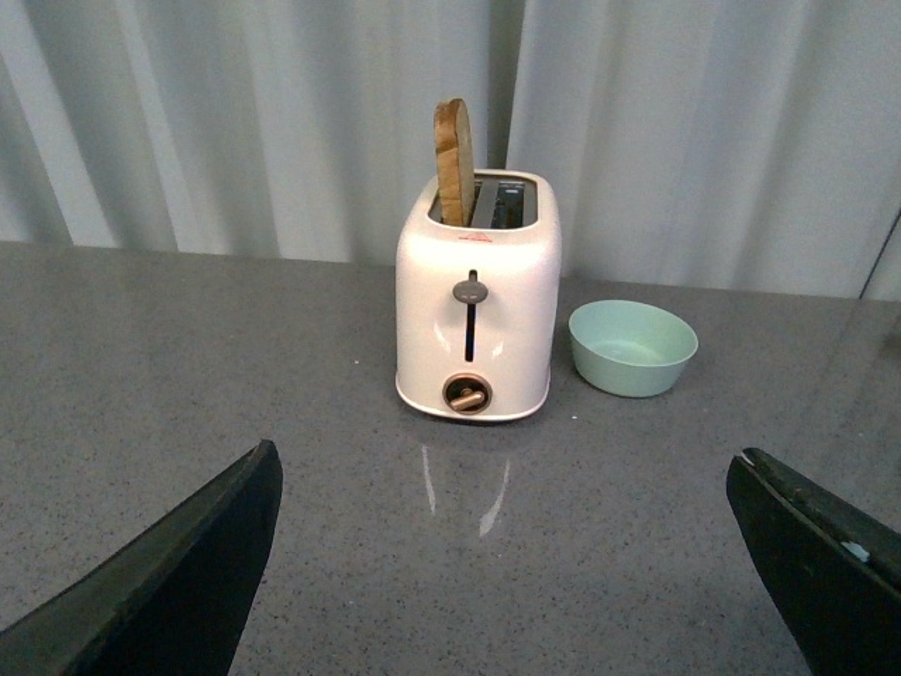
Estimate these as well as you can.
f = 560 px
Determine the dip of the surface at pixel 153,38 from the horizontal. About 87 degrees.
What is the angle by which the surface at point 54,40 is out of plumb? About 8 degrees.
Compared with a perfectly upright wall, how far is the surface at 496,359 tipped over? About 1 degree.
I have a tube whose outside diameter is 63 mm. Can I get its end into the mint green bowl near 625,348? Yes.
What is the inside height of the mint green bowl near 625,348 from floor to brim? About 41 mm.
